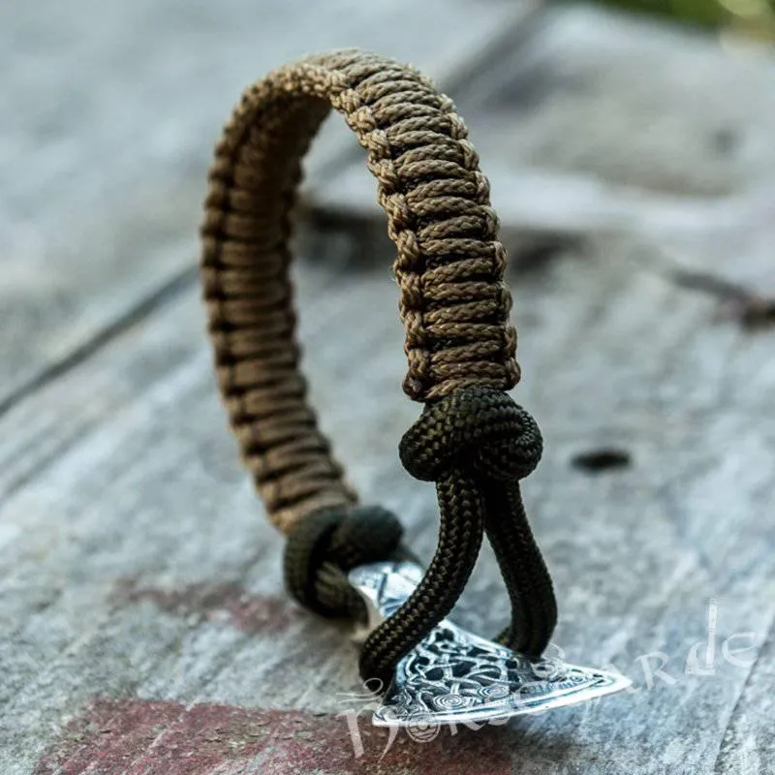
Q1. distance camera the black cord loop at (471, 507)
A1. approximately 20.4 cm

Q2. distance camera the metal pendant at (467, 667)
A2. approximately 21.1 cm

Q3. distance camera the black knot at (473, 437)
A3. approximately 20.0 cm

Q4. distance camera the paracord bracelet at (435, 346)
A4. approximately 20.3 cm

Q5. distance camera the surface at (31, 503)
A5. approximately 26.1 cm

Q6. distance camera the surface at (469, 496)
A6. approximately 20.4 cm

